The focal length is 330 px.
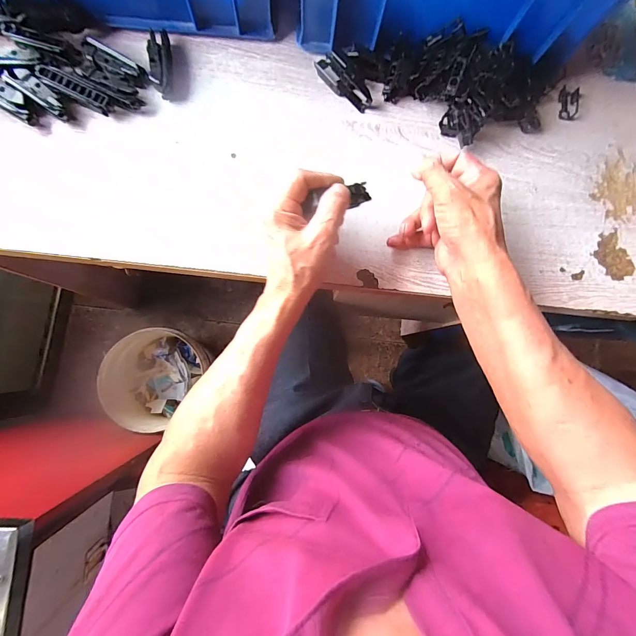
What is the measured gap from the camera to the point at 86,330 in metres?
1.105

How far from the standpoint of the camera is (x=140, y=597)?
20.7 centimetres

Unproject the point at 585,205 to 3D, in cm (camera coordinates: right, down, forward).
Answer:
(33.0, -13.9, 40.1)

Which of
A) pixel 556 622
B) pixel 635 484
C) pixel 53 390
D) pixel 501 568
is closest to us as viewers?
pixel 556 622

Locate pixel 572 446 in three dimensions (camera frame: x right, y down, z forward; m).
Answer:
(0.204, 0.103, 0.260)

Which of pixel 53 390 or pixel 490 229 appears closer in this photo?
pixel 490 229

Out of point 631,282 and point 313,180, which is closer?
point 313,180

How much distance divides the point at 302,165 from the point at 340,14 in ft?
0.533

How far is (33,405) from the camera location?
1.065 m

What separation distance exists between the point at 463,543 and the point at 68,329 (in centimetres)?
125.8

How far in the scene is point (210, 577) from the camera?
0.696ft

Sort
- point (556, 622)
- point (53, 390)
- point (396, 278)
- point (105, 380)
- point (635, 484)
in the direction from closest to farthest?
1. point (556, 622)
2. point (635, 484)
3. point (396, 278)
4. point (105, 380)
5. point (53, 390)

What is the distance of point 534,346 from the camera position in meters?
0.273

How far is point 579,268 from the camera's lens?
0.389 metres

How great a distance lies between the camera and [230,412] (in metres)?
0.317

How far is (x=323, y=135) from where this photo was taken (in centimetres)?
39.0

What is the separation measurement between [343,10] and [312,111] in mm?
103

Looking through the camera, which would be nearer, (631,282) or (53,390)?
(631,282)

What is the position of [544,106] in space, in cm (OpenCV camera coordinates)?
(28.7, -26.8, 41.2)

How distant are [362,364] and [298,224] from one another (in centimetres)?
89.7

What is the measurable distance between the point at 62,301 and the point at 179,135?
0.963m

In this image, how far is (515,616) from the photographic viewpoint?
176mm

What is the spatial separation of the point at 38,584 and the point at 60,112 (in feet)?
1.832
